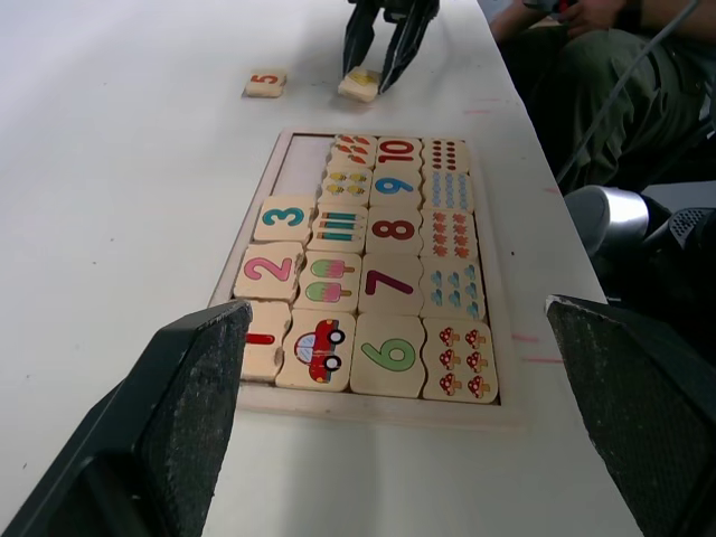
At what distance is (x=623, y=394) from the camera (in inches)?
2.93

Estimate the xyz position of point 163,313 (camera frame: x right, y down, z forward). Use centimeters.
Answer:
(-8.5, 2.0, 19.2)

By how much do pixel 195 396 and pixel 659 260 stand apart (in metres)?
0.412

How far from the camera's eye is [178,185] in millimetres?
257

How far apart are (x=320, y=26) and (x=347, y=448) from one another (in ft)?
1.391

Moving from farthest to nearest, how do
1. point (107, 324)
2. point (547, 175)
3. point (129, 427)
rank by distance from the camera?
point (547, 175)
point (107, 324)
point (129, 427)

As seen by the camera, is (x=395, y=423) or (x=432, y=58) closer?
(x=395, y=423)

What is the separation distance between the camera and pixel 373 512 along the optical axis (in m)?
0.140

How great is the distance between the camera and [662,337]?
0.072 meters

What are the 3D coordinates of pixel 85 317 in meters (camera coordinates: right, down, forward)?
(-0.119, 0.022, 0.190)

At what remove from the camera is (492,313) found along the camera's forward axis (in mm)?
195

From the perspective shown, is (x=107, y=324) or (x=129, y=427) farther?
(x=107, y=324)

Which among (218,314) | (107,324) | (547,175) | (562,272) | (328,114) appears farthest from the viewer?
(328,114)

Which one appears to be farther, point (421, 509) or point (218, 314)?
point (421, 509)

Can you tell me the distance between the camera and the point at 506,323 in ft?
0.629

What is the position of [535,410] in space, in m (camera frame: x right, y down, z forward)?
(0.066, 0.053, 0.165)

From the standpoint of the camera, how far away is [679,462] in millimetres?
62

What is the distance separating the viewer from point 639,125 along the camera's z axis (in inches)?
29.35

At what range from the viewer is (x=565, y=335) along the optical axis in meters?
0.095

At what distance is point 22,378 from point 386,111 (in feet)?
0.874

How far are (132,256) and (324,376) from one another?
11.8 centimetres

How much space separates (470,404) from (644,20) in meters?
0.941

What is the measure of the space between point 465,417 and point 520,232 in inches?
4.46
